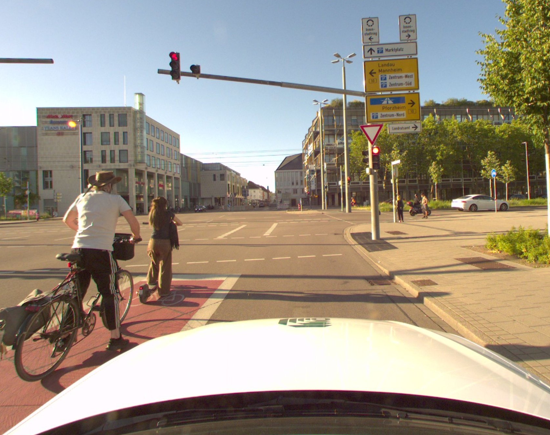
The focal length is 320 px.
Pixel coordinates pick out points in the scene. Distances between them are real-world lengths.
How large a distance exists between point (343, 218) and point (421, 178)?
51.4m

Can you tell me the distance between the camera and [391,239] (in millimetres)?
10648

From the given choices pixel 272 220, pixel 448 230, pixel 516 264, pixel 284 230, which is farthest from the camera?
pixel 272 220

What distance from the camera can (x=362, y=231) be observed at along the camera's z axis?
13971 millimetres

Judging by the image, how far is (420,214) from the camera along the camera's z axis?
77.7 ft

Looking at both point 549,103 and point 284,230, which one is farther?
point 284,230

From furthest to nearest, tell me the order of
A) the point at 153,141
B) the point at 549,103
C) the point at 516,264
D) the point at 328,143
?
the point at 153,141 > the point at 328,143 > the point at 549,103 > the point at 516,264

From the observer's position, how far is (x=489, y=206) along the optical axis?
2525 centimetres

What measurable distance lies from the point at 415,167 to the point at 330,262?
5621cm

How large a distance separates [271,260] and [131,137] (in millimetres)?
64263

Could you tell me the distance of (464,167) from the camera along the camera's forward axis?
65570mm

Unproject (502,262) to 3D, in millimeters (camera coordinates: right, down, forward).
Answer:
(4640, 911, 6103)

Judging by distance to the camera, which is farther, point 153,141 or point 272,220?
point 153,141

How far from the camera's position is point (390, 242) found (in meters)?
9.96

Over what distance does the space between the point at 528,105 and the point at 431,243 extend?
169 inches

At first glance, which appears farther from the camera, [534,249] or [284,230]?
[284,230]

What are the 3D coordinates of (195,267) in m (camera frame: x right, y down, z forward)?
(-1.77, 1.12, 7.54)

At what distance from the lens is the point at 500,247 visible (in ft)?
24.2

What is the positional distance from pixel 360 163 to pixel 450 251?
51682 millimetres

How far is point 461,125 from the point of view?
5360 cm

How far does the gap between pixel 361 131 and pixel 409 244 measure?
4.25 meters

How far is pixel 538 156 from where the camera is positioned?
55712 millimetres

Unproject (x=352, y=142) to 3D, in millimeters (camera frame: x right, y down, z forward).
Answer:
(15244, -14292, 59315)
